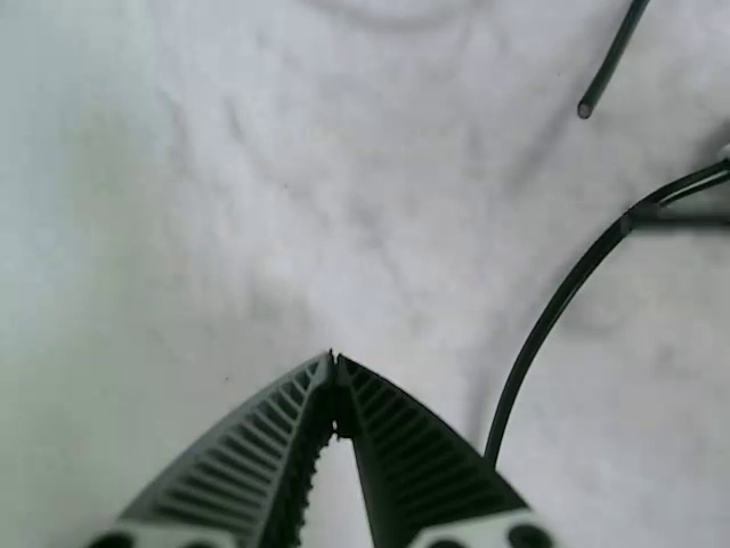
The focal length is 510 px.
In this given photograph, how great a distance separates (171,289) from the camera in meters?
0.17

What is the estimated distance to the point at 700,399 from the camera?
139 mm

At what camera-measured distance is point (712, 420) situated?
13.8 cm

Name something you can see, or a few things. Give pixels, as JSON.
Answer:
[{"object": "black cable", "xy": [546, 331]}]

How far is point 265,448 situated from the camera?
0.302ft

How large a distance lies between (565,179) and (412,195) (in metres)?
0.04

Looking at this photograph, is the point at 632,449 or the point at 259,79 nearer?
the point at 632,449

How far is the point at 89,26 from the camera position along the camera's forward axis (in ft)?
0.58

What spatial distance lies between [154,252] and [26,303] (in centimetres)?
5.3

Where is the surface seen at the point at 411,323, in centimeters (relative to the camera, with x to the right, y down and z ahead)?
(1.4, 1.5, 15.5)

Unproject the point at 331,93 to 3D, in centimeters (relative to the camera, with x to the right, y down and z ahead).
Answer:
(-1.1, -5.6, 16.0)

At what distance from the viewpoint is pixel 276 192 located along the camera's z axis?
0.537 ft

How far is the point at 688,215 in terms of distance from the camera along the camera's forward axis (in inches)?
5.50

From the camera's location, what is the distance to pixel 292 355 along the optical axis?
0.532ft

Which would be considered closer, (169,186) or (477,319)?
(477,319)

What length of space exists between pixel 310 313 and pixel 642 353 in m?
0.10

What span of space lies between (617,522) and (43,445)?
0.609 ft
